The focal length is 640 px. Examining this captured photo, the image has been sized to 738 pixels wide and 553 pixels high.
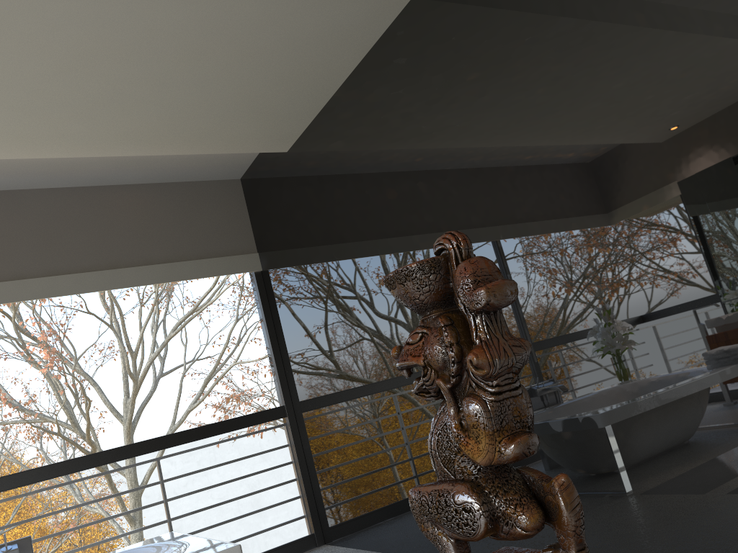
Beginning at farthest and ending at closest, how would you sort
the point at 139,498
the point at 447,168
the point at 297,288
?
1. the point at 139,498
2. the point at 297,288
3. the point at 447,168

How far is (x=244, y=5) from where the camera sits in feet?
9.47

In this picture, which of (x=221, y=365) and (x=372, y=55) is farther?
(x=221, y=365)

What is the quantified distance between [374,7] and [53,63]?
5.02 ft

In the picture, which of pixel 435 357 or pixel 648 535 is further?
pixel 648 535

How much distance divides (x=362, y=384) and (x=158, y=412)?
10.00ft

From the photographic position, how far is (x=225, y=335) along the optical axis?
23.5ft

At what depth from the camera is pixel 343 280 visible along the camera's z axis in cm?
410

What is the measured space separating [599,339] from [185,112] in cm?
257

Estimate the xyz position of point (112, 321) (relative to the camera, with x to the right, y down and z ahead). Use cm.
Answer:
(-660, 132, 1642)

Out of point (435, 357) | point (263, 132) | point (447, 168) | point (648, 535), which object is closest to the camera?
point (435, 357)

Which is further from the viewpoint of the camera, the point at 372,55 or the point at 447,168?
the point at 372,55

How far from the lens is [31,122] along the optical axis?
132 inches

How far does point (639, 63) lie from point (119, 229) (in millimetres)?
3845

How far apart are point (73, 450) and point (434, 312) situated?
1909cm

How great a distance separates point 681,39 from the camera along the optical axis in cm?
204

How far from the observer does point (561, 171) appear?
98.8 inches

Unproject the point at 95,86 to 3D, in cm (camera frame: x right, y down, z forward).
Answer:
(-137, -92, 320)

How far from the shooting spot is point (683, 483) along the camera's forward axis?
2222mm

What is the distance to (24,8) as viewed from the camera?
2554 mm

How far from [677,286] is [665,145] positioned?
18.7 inches

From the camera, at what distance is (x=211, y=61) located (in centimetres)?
325

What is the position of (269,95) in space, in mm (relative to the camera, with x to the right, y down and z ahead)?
(-578, -1021, 3730)
